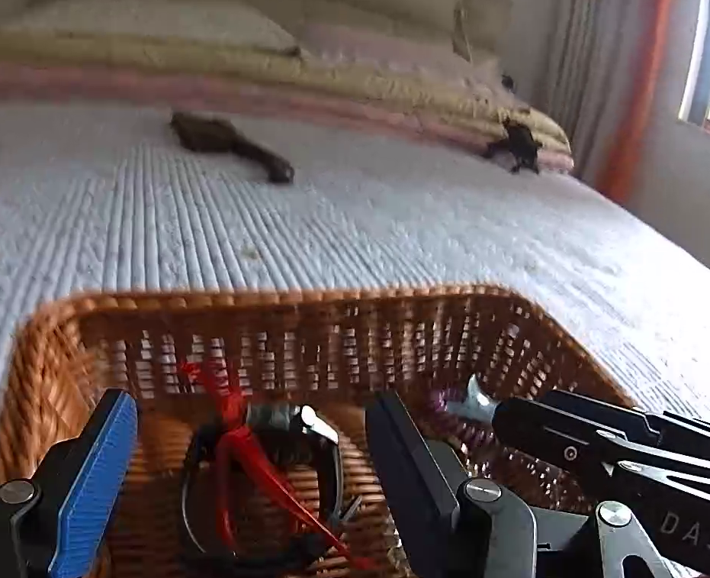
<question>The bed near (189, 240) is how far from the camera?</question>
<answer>~39 cm</answer>
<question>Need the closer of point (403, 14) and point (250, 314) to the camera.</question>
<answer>point (250, 314)</answer>
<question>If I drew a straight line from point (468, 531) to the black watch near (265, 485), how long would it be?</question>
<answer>~10 cm</answer>
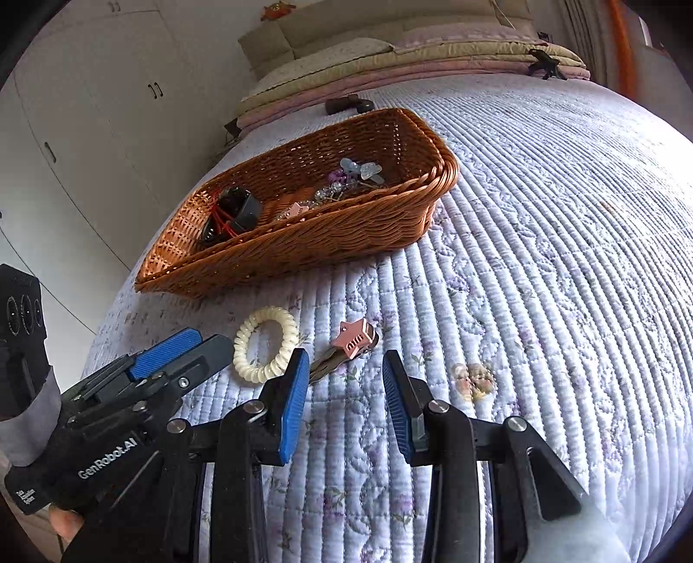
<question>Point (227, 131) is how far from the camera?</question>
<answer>~168 cm</answer>
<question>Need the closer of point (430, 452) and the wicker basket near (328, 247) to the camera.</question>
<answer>point (430, 452)</answer>
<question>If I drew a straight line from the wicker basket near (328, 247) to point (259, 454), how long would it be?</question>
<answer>~14 cm</answer>
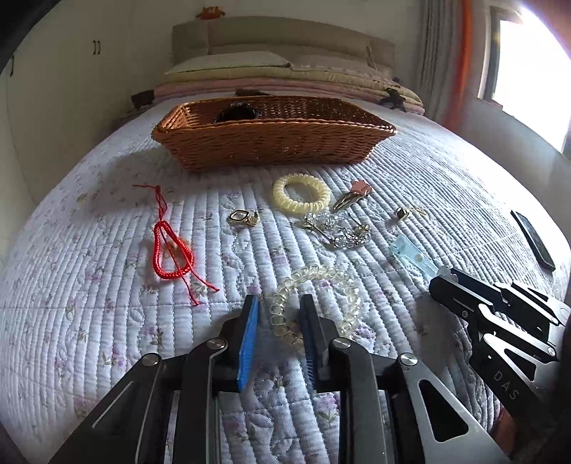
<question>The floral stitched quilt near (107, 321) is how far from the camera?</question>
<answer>~10 cm</answer>
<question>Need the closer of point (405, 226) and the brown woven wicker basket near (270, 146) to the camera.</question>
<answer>point (405, 226)</answer>
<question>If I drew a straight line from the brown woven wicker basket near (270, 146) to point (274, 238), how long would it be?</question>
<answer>~12 cm</answer>
